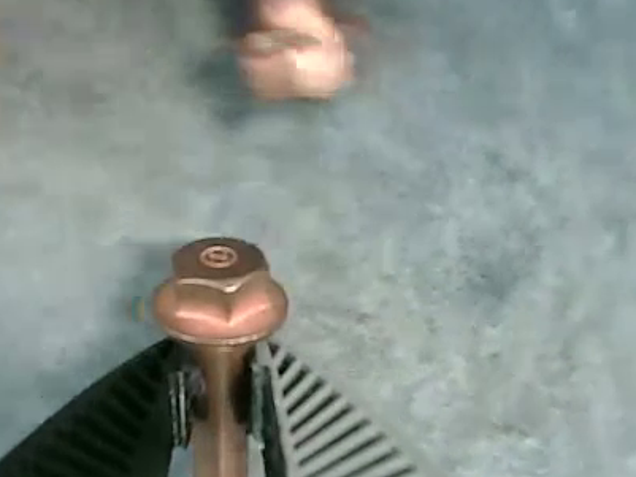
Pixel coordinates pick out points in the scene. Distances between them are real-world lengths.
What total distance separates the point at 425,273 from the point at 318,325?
2.2 cm

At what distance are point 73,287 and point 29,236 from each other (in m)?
0.012

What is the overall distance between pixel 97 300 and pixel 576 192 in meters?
0.086

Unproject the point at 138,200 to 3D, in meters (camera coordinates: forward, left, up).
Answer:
(0.121, 0.031, 0.007)

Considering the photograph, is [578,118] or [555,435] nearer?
[578,118]

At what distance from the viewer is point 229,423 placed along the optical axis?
0.404ft

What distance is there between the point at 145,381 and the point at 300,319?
3.3 centimetres

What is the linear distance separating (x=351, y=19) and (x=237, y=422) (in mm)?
70

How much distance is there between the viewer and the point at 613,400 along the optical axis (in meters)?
0.146

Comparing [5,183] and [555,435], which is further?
[555,435]

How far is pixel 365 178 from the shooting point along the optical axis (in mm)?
123

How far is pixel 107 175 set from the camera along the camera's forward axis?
0.389 feet

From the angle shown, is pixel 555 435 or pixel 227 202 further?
pixel 555 435

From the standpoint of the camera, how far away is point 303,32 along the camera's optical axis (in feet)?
0.333

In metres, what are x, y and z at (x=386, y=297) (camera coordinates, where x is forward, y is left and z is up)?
(0.133, -0.012, -0.011)

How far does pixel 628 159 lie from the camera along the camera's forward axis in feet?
0.413

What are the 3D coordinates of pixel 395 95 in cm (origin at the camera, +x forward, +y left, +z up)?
(11.8, -1.2, 2.3)

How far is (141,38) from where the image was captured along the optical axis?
110mm

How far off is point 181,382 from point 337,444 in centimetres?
3.0

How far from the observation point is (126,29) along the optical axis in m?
0.109

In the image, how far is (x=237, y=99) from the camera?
115mm
